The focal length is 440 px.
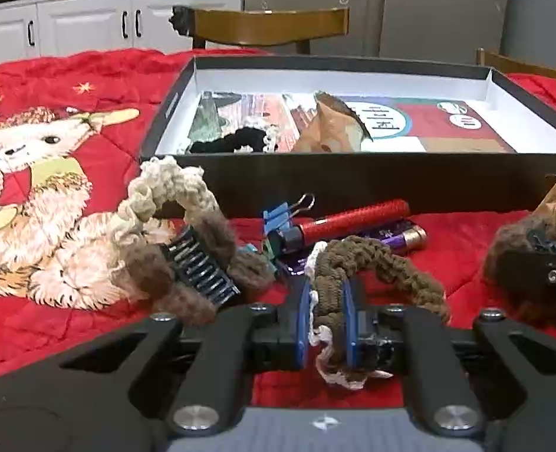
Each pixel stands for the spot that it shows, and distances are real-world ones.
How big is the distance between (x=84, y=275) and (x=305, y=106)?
0.25 meters

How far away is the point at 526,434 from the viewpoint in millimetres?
51

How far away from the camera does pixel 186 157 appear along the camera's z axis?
23.6 cm

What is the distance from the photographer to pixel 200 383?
0.238 feet

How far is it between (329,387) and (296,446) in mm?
110

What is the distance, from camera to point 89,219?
25.2 centimetres

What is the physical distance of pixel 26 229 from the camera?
0.782ft

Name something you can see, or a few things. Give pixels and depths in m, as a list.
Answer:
- black scrunchie (232, 138): 0.296 m
- red quilt (32, 326): 0.181 m
- cream scrunchie (164, 189): 0.194 m
- brown packet (338, 129): 0.276 m
- black box (375, 180): 0.245 m
- brown braided scrunchie (371, 261): 0.170 m

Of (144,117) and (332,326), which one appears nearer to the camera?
(332,326)

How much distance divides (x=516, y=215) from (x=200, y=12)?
103.0 cm

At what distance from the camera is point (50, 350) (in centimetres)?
17.1

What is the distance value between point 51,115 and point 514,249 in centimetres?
41.4

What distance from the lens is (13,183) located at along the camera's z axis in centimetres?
28.5

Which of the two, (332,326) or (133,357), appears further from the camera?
(332,326)

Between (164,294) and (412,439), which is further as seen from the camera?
(164,294)

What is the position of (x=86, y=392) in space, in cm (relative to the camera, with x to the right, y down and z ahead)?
(-3.3, 2.9, 6.7)

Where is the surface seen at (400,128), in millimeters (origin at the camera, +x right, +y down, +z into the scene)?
(102, -81, 354)

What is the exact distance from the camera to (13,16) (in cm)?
152.8
